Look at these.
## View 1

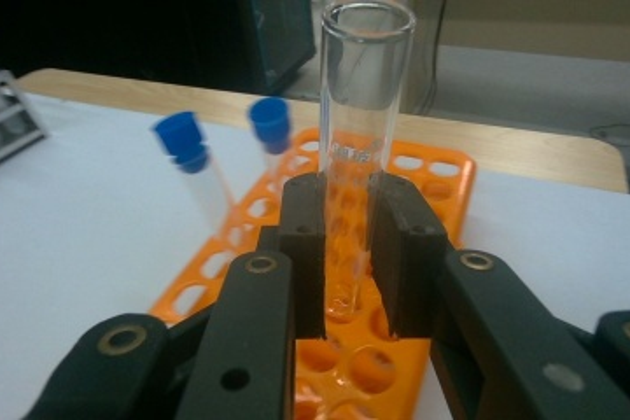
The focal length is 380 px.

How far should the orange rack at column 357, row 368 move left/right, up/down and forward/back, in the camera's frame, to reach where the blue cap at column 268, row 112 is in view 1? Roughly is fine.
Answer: left by 4 centimeters; up by 10 centimeters; forward by 0 centimeters
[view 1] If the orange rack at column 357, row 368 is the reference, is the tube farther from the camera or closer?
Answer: closer
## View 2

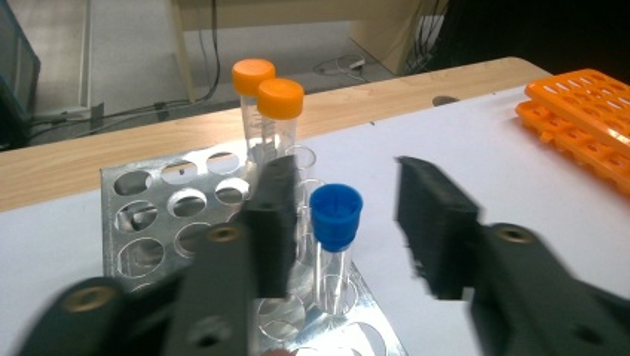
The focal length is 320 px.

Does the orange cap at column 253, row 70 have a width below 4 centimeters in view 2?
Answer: yes
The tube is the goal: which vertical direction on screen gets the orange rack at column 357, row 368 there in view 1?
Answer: up
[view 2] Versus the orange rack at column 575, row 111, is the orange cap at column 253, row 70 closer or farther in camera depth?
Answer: closer
